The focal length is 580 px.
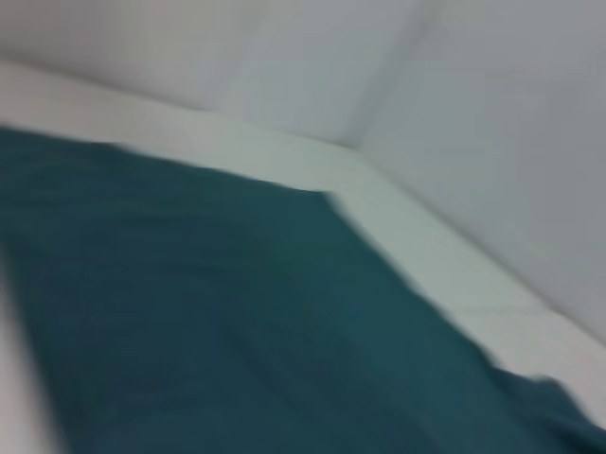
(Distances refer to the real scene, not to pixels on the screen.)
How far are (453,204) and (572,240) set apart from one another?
0.229 meters

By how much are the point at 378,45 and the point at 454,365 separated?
0.751m

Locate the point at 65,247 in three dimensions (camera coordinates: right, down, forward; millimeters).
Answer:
(-195, 14, 491)

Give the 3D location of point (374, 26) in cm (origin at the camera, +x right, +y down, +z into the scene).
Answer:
(15.0, -39.4, 111.9)

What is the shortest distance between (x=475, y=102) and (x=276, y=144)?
1.220 feet

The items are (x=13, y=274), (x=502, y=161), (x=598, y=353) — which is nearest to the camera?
(x=13, y=274)

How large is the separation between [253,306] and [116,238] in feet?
0.464

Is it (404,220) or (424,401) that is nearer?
(424,401)

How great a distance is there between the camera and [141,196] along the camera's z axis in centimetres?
63.7

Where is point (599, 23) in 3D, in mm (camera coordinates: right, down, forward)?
(472, -324, 905)

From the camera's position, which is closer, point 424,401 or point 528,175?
point 424,401

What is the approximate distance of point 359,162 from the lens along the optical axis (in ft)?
3.973

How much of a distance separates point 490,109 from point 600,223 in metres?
0.281

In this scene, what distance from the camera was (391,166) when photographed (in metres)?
1.195

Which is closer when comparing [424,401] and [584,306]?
[424,401]

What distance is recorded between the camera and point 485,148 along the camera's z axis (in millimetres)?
1039

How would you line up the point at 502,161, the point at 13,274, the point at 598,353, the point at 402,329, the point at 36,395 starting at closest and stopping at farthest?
the point at 36,395
the point at 13,274
the point at 402,329
the point at 598,353
the point at 502,161

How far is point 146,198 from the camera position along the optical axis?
63.7 cm

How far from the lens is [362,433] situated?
444 millimetres

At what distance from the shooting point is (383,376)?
1.735 feet

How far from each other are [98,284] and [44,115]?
1.140 feet

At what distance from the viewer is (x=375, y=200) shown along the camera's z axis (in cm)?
103.2

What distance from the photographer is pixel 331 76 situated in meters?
1.142
